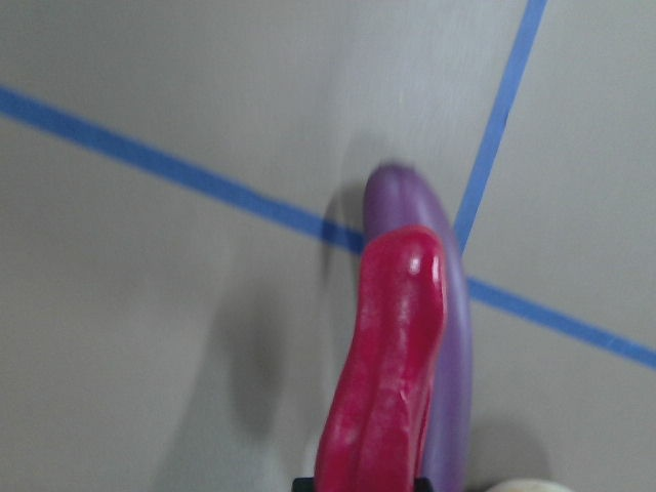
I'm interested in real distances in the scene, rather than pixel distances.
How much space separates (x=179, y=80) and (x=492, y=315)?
0.17 m

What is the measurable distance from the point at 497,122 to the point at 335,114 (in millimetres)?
77

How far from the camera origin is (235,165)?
19.0 cm

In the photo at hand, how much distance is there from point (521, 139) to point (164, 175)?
15.9cm

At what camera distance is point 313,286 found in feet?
0.66

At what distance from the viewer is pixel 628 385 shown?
0.821 ft

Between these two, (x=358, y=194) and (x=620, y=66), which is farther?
(x=620, y=66)

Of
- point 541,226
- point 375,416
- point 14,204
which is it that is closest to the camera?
point 375,416

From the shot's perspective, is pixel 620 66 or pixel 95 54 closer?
pixel 95 54

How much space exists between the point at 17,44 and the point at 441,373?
19.5 centimetres

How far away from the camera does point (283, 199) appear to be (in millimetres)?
196

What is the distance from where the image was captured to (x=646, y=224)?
0.24m

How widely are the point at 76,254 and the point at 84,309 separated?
0.068 feet

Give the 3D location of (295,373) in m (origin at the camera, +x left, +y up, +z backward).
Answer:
(0.014, -0.054, -0.203)

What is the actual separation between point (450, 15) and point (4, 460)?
0.25 meters

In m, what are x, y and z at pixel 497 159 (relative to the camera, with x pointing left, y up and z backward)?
(-0.078, 0.041, -0.219)

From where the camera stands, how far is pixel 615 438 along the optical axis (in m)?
0.25

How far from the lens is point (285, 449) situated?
8.07 inches

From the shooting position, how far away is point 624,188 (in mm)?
238

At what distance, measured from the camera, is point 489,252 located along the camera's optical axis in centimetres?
22.2

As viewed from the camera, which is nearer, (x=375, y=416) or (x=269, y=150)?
(x=375, y=416)

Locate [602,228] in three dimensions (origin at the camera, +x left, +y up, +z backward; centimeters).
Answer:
(-13.6, 1.0, -23.7)

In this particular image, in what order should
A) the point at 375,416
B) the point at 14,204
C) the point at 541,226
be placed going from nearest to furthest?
1. the point at 375,416
2. the point at 14,204
3. the point at 541,226
